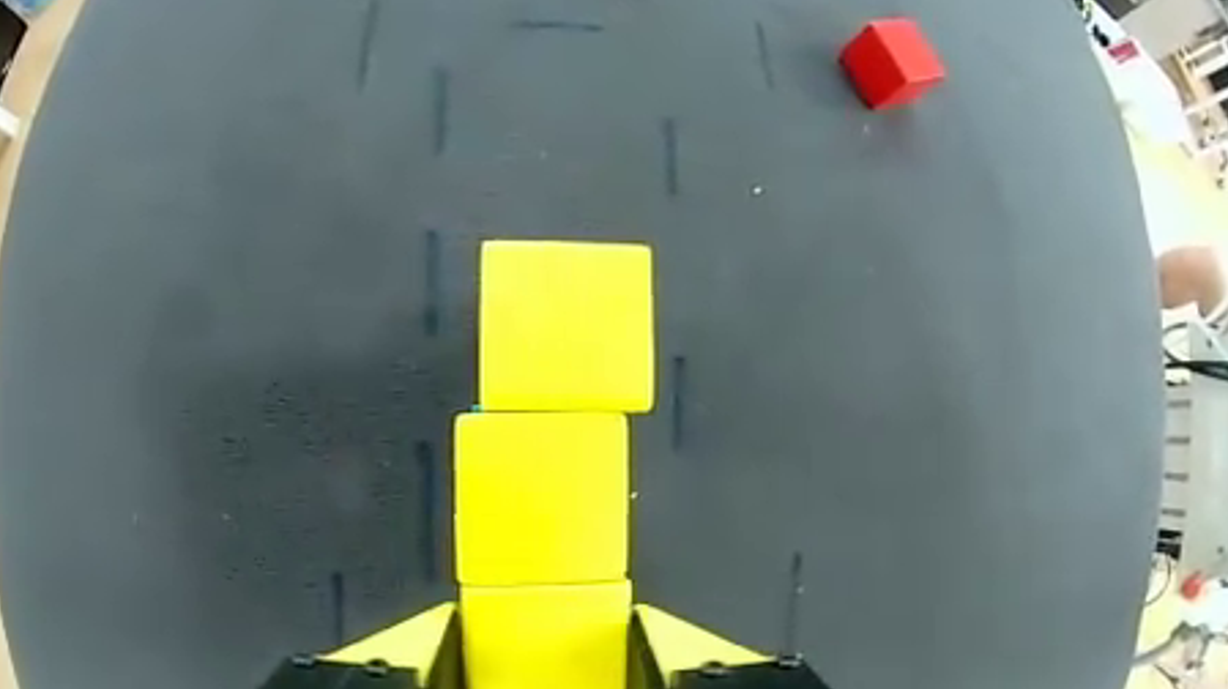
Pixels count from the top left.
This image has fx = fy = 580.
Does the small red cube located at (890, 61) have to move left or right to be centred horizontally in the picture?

Left

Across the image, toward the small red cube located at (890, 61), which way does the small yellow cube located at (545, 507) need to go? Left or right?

Right

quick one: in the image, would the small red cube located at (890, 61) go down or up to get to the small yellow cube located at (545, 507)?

Down

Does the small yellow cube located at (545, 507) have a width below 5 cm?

Yes

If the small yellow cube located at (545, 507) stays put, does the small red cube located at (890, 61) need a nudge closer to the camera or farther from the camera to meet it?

Closer

